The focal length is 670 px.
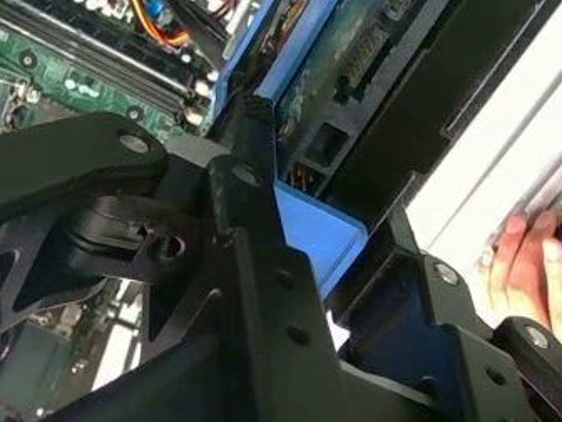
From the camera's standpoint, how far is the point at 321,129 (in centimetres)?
13.3

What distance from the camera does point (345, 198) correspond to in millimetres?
136

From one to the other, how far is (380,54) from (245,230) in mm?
48

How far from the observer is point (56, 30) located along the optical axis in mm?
397

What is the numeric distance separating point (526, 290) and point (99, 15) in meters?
0.339

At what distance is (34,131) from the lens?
9.9 centimetres

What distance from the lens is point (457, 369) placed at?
93 millimetres

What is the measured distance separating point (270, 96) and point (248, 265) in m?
0.075

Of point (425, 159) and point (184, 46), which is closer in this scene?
point (425, 159)

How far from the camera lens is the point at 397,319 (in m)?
0.121

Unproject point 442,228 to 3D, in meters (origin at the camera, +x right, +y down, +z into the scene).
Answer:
(0.120, 0.013, 0.500)

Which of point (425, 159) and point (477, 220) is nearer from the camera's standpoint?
point (425, 159)

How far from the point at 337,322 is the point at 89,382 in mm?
364

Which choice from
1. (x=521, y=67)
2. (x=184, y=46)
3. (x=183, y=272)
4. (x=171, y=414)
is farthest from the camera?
(x=521, y=67)

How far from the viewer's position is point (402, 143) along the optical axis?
0.428 feet

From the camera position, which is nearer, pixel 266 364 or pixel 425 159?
pixel 266 364

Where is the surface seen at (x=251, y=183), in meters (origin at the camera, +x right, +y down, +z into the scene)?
(-0.005, -0.005, 0.115)

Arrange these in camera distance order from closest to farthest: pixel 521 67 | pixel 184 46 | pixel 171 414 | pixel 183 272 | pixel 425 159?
pixel 171 414 < pixel 183 272 < pixel 425 159 < pixel 184 46 < pixel 521 67

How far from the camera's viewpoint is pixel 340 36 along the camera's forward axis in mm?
133

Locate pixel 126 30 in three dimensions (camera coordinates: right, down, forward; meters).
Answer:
(-0.094, -0.110, 0.401)

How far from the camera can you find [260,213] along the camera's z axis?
4.14 inches

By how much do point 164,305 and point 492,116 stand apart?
0.393 m

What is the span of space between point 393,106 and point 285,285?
52 mm
